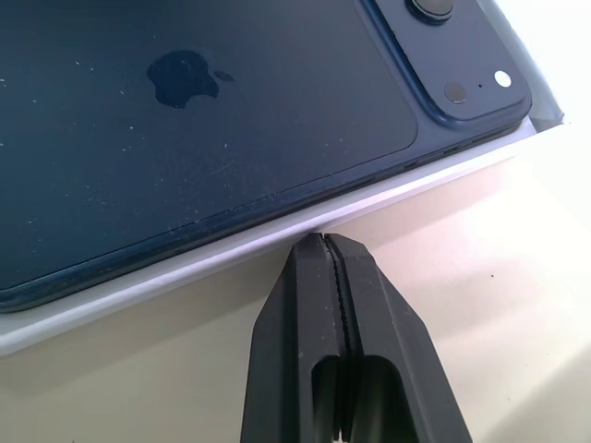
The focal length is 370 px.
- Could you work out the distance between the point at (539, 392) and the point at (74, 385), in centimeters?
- Looks like 13.6 centimeters.
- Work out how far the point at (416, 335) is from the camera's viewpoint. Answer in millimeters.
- Roughly 63 millimeters.
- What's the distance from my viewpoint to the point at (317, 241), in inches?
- Depth: 3.4 inches.
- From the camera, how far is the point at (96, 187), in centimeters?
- Roughly 7.7 centimeters.
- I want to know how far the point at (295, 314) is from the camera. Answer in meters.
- I'd estimate 0.064 meters.
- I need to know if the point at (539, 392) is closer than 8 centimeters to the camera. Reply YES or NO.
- NO
